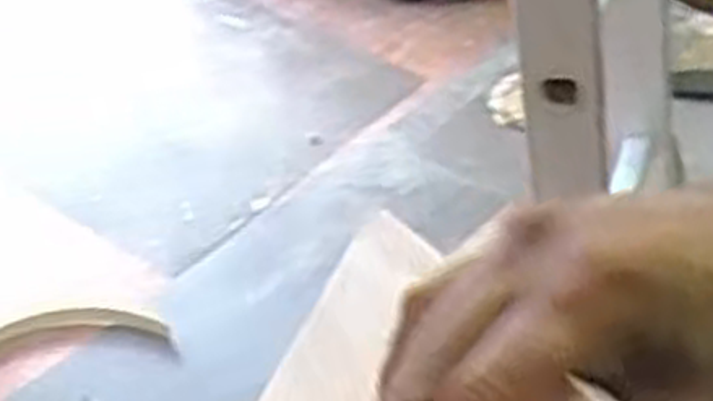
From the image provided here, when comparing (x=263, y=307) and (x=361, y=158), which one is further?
(x=361, y=158)

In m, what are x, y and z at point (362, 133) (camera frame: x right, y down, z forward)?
(0.008, -0.088, 1.716)

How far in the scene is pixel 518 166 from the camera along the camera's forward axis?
1.709 m

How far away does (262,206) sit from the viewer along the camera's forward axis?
5.176ft

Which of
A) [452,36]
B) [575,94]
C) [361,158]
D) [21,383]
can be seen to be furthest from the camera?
[452,36]

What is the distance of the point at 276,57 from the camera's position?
187.3cm

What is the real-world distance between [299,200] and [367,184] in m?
0.094

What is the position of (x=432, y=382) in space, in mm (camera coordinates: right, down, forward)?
(21, 49, 352)

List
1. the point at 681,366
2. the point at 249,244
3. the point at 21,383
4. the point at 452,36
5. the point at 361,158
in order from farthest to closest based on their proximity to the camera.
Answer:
the point at 452,36 → the point at 361,158 → the point at 249,244 → the point at 21,383 → the point at 681,366

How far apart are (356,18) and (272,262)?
0.641 m

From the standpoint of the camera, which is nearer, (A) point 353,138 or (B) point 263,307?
(B) point 263,307

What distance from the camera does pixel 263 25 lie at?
190.8 centimetres

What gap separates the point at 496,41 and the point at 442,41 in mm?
78

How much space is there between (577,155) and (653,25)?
12.26 inches

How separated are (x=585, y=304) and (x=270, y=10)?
64.59 inches

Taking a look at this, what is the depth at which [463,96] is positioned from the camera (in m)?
1.798

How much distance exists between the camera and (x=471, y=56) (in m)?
1.851

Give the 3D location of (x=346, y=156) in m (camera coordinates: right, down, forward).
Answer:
(-0.013, -0.057, 1.682)

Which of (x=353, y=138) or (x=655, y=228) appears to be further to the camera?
(x=353, y=138)

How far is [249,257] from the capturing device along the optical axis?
1460 mm

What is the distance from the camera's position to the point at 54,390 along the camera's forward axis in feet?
4.302

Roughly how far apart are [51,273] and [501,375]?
4.395 feet

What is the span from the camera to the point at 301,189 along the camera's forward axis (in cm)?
163.7
